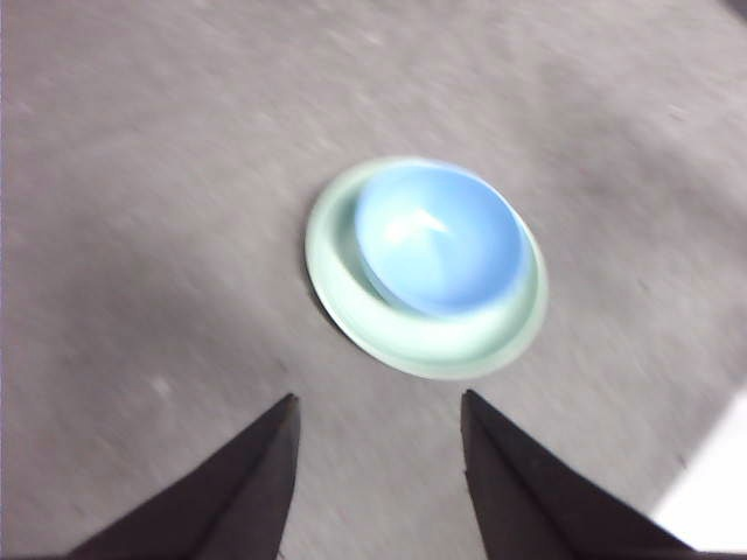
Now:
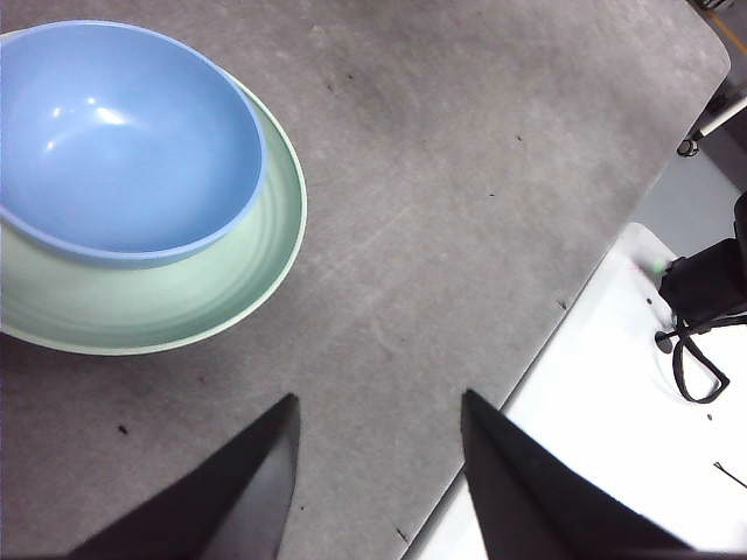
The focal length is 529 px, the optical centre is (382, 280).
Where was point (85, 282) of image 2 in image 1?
hidden
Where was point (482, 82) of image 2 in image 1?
[606, 230]
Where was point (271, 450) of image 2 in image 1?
on the gripper
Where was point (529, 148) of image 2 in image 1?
[653, 296]
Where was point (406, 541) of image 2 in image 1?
out of view
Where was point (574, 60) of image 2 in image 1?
[707, 197]
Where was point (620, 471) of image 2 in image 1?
out of view
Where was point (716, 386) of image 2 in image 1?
out of view
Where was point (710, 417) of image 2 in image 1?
out of view
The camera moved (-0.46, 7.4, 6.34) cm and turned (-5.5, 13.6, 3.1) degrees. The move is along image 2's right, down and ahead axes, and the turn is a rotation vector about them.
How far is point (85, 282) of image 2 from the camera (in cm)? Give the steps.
In image 1: hidden, so can't triangulate
Estimated depth: about 26.5 cm
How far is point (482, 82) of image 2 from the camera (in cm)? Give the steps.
In image 1: (606, 230)
Lens distortion: small
Without the rotation = (606, 230) rotated by (5.5, -13.6, -3.1) degrees = (467, 175)
Shift in y = 175 - 82 = 93 px
Pixels from centre = 175 - 280 = -105 px
Depth = (focal length * move down - pixels from centre * move ahead) / shift = (529 * 7.4 - (-105) * 6.34) / 93 = (3914.6 - (-665.7)) / 93 = 4580.3 / 93 = 49.3 cm
